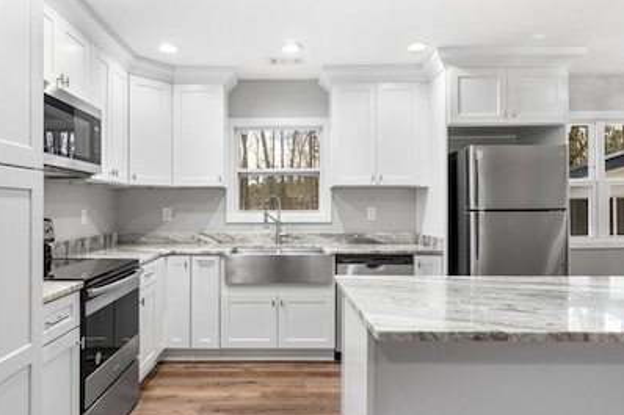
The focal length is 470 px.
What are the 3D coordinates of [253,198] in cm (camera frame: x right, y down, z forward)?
(-56, -9, 445)

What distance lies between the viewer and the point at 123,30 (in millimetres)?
3151

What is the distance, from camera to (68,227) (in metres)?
3.24

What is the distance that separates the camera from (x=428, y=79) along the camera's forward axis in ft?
13.2

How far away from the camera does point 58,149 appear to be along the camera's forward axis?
2.24 meters

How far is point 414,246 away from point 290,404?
1821 mm

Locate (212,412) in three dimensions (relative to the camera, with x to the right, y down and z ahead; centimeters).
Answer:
(-60, 123, 278)

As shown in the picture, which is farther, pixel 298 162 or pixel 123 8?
pixel 298 162

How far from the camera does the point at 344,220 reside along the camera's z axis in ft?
14.5

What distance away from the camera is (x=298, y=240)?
14.3ft

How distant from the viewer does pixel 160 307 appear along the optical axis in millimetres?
3501

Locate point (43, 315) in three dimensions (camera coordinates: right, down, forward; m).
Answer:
(-0.98, 0.39, 1.66)

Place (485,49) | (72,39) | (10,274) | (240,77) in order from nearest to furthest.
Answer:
(10,274) → (72,39) → (485,49) → (240,77)

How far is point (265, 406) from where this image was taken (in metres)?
2.89

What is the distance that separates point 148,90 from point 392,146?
6.84 ft

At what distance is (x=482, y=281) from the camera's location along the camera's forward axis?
202 cm

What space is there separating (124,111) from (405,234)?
103 inches

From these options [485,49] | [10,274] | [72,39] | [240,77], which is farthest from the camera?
[240,77]

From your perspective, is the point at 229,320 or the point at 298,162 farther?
the point at 298,162

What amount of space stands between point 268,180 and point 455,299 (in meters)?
3.06

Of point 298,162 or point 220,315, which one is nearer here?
point 220,315

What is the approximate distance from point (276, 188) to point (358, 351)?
296 centimetres

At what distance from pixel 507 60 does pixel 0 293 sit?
360cm
